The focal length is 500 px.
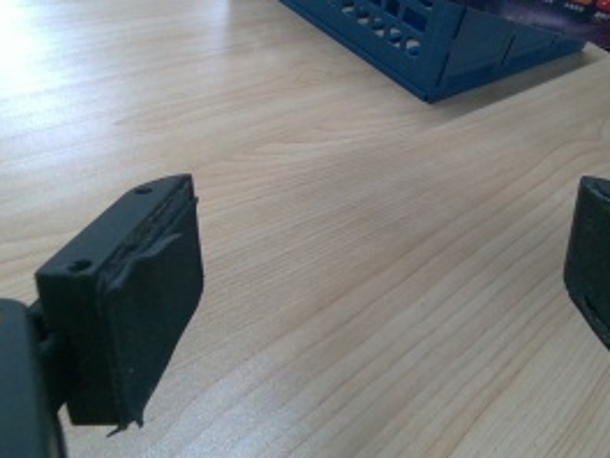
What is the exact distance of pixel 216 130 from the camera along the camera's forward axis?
0.289 meters

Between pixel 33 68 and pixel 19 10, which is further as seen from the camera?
pixel 19 10

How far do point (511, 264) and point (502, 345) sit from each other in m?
0.052

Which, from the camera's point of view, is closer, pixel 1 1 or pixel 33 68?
pixel 33 68

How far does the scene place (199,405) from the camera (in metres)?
0.180

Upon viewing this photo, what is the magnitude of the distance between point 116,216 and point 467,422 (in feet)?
0.511

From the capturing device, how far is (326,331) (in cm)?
20.7

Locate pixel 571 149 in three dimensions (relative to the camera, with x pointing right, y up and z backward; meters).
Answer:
(0.190, 0.056, -0.336)

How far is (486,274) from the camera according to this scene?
0.791 ft

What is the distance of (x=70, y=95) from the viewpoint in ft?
0.956

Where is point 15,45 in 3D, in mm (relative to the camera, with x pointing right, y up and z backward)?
(-178, 114, -320)

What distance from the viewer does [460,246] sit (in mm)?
253

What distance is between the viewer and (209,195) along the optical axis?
0.829 ft

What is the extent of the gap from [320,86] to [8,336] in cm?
29.9

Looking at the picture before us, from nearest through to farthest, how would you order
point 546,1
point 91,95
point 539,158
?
point 546,1
point 91,95
point 539,158

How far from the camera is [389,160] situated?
29.4 cm

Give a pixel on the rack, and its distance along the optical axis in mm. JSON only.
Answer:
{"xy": [407, 24], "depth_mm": 337}

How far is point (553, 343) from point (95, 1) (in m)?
0.380
